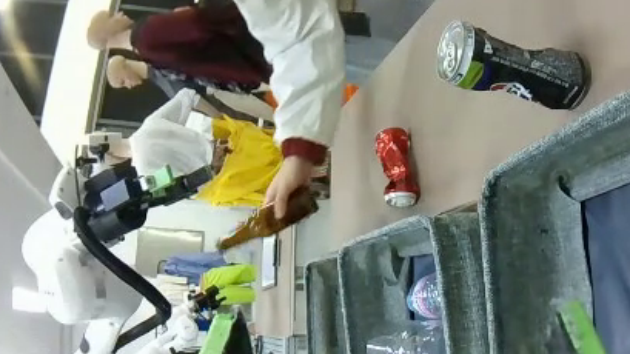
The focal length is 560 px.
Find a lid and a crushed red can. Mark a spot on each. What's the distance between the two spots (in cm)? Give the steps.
Lid: at (456, 39), depth ≈ 46.3 cm
Crushed red can: at (402, 193), depth ≈ 82.5 cm
Offset across the image ≈ 14.5 cm
Depth offset = 82.5 − 46.3 = 36.2 cm
Straight-line distance = √(offset across the image² + depth offset²) = √(14.5² + 36.2²) = 39.0 cm
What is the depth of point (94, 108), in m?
5.125
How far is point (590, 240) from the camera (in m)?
0.457
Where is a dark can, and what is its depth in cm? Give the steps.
Position in the image: (549, 77)
Opposite edges: (437, 47), (587, 89)
Apparent size = √((587 − 437)² + (89 − 47)²) = 156 px
Physical size ≈ 14.1 cm
Depth = focal length × physical size ÷ apparent size = 560 × 14.1 ÷ 156 = 50.6 cm
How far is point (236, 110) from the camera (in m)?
3.030
